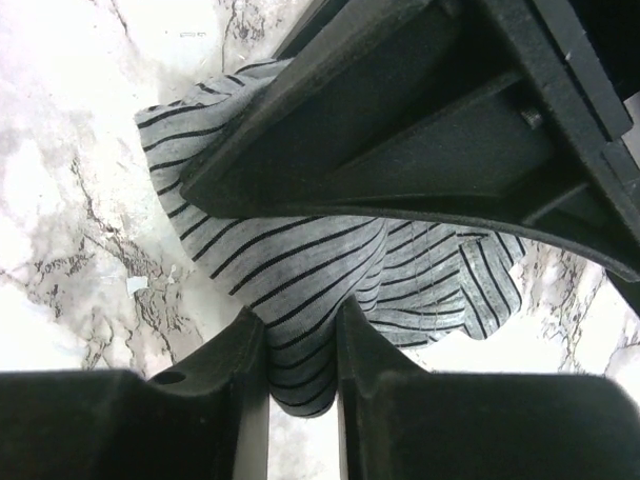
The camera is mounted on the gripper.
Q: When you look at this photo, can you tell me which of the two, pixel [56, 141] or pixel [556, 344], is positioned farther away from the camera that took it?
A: Pixel [556, 344].
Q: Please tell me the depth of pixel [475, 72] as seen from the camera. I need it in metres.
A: 0.08 metres.
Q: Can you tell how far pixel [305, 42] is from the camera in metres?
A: 0.12 metres.
